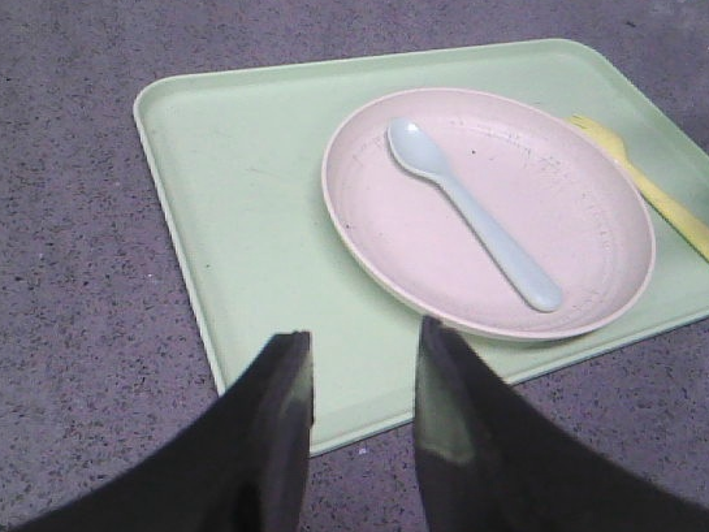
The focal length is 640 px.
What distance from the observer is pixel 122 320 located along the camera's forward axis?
1.038 ft

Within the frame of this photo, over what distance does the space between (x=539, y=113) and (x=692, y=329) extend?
0.168 metres

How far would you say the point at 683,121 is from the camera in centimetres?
50.7

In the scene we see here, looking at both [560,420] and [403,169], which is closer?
[560,420]

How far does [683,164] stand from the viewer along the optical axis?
46.7 cm

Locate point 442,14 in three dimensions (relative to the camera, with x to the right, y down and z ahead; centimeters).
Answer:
(7.9, -22.4, 55.6)

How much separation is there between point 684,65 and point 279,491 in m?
0.602

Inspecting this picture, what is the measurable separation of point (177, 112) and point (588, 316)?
281mm

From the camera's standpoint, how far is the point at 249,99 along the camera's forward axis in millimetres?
432

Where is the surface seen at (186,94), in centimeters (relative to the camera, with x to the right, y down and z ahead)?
(-11.2, -11.5, 42.3)

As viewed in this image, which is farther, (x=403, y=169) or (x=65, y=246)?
(x=403, y=169)

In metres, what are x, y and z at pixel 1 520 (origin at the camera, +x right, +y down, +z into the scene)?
(-0.135, 0.097, 0.255)

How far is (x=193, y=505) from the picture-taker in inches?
2.59

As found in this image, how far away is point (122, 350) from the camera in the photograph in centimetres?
30.7

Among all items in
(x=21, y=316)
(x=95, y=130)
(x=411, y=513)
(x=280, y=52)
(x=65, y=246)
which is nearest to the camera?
(x=411, y=513)

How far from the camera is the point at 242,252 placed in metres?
0.351

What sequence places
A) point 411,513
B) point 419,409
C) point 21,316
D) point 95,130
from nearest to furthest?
point 419,409 → point 411,513 → point 21,316 → point 95,130

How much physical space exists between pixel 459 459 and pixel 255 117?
1.196ft

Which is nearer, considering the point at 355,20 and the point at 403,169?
the point at 403,169

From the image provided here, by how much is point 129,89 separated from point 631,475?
16.54 inches

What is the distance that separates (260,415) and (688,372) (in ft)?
1.085

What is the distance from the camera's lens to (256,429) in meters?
0.083

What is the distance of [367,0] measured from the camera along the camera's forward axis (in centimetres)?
55.0
